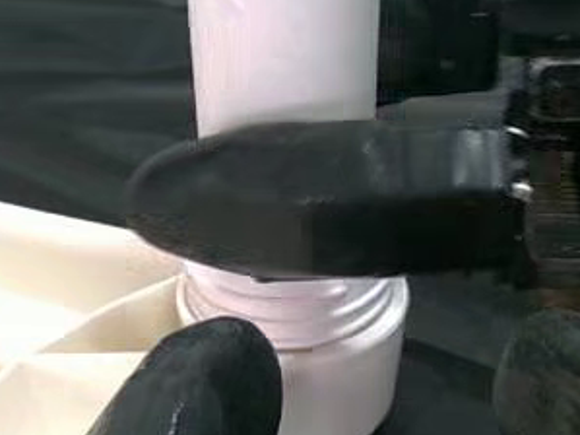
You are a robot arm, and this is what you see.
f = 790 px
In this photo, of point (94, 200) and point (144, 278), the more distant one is point (94, 200).
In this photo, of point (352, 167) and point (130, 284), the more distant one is point (130, 284).
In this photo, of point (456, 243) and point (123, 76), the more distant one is point (123, 76).
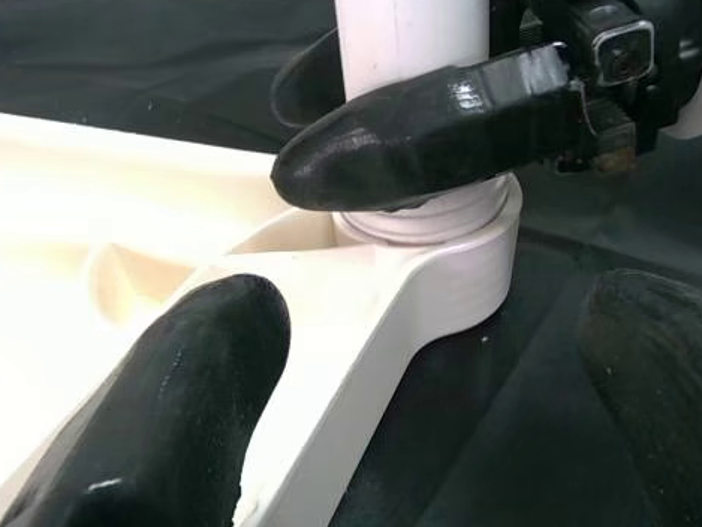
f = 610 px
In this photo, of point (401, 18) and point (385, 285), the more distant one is point (385, 285).
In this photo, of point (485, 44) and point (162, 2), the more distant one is point (162, 2).
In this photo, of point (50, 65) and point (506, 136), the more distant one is point (50, 65).
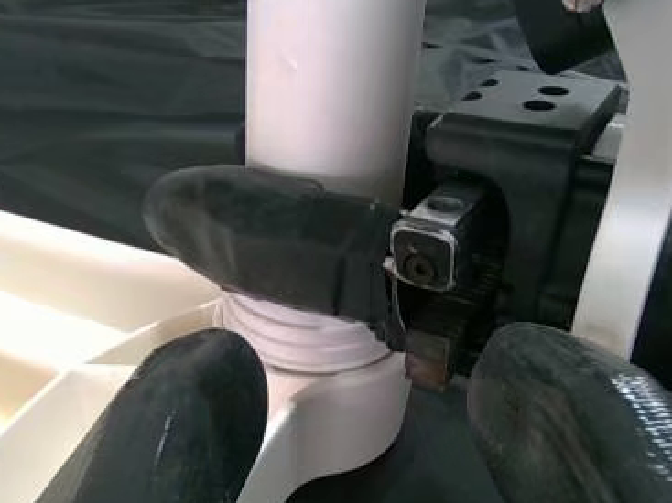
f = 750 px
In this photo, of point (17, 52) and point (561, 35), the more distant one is point (17, 52).
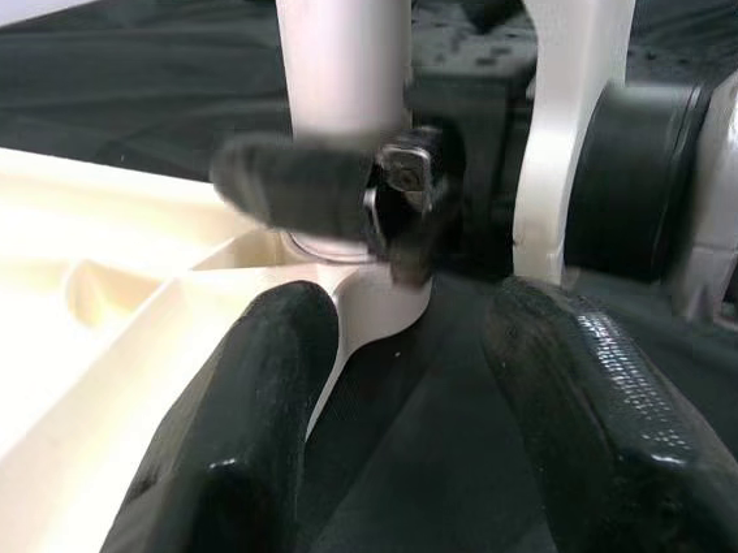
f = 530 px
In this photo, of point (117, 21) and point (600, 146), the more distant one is point (117, 21).
